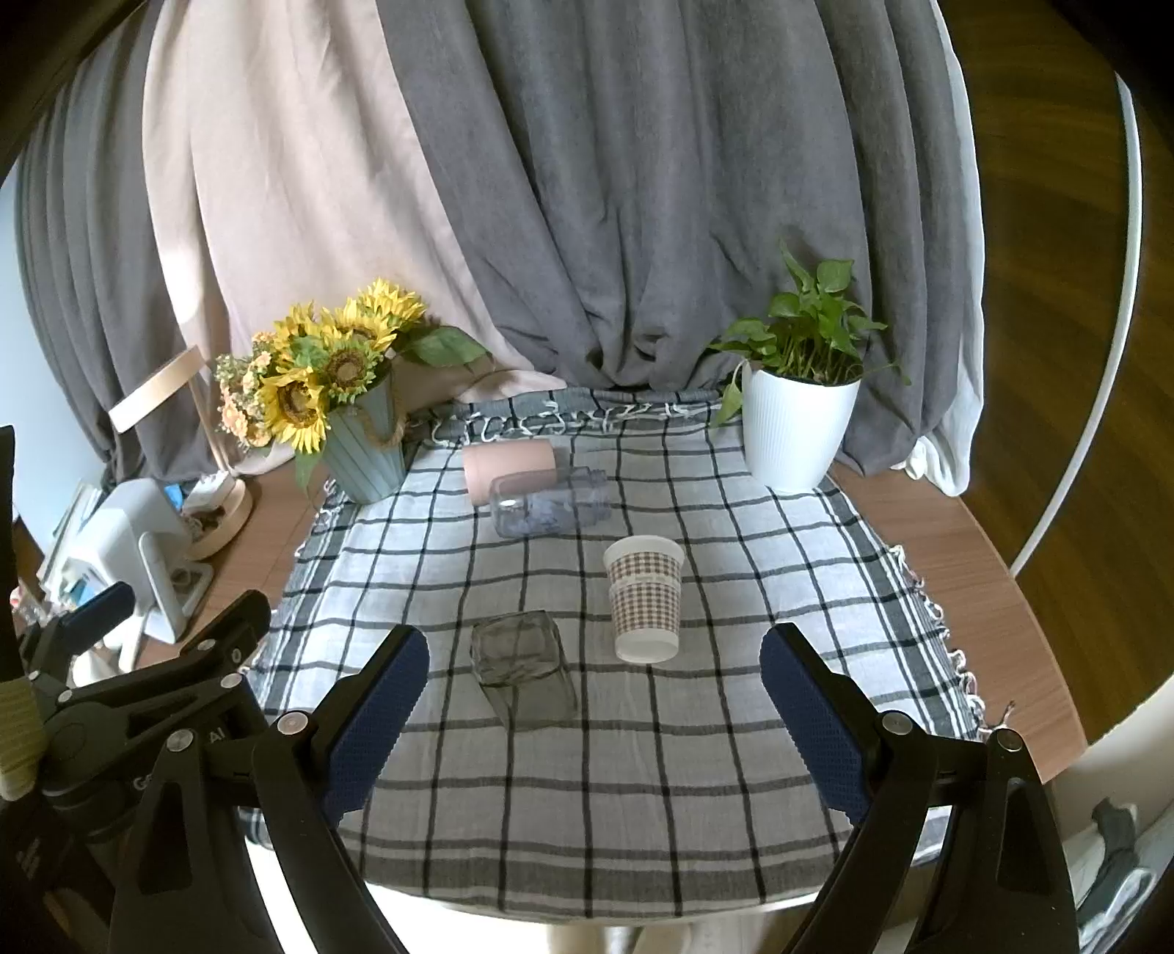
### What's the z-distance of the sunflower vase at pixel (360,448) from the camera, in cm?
49.6

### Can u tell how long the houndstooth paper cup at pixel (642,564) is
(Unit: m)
0.106

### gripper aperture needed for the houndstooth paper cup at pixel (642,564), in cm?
5.6

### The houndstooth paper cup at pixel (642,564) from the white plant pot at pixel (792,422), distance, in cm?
22.8

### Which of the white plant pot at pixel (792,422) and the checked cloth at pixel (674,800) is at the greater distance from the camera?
white plant pot

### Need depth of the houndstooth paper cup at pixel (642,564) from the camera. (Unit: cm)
36.5

